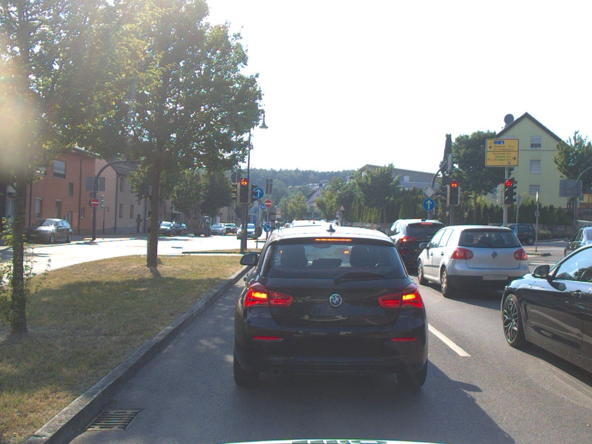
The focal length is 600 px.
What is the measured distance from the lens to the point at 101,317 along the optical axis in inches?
332

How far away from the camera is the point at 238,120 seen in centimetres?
1643

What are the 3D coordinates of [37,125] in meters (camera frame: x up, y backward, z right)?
(0.99, -6.52, -2.80)

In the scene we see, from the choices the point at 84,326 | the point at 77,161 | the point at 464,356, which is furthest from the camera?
the point at 77,161

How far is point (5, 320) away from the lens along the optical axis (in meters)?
8.04

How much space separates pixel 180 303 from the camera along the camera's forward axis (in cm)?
1008

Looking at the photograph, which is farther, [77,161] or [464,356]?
[77,161]

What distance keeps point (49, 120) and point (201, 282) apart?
708cm

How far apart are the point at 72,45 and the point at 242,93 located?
10.8 m

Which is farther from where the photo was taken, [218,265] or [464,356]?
[218,265]

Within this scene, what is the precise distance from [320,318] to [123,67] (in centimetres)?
359

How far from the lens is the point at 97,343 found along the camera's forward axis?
22.1 ft

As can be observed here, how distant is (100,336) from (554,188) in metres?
68.6

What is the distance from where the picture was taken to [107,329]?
7387mm

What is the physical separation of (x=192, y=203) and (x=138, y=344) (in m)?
73.5

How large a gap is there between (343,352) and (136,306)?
18.2 feet

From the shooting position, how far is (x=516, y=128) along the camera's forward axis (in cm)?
6911

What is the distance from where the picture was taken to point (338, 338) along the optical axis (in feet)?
15.8

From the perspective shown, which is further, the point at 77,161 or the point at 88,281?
the point at 77,161

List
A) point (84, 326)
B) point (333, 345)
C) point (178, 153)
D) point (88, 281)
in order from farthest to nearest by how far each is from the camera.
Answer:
point (178, 153), point (88, 281), point (84, 326), point (333, 345)

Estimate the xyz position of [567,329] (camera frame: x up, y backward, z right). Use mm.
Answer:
(-1357, -7874, 3609)

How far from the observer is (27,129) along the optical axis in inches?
251

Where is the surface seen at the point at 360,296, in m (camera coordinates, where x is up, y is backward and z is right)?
(-0.57, -4.82, 0.52)
